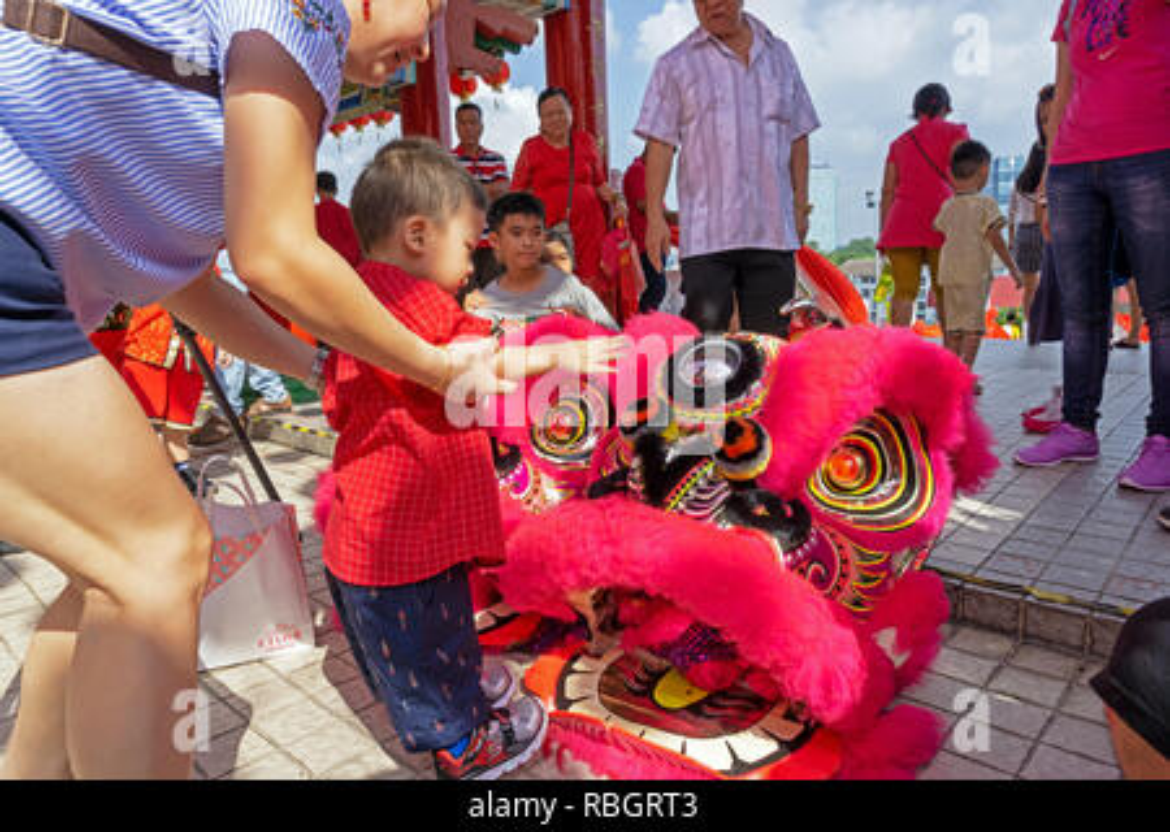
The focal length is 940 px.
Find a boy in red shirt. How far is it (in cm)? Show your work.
Pixel: (427, 477)
Edges: (412, 139), (443, 778)
Apparent span = √((443 - 412)² + (778 - 139)²) = 640 px
True span ≈ 82.0 cm
Depth = focal length · true span / apparent span = 940 · 82.0 / 640 = 120.4 cm
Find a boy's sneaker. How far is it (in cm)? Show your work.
Pixel: (497, 744)
Edges: (440, 778), (547, 713)
Apparent span = √((547 - 440)² + (778 - 713)²) = 125 px
True span ≈ 17.3 cm
Depth = focal length · true span / apparent span = 940 · 17.3 / 125 = 130.1 cm
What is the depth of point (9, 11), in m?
0.798
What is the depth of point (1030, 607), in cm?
151.7
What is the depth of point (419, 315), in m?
1.149
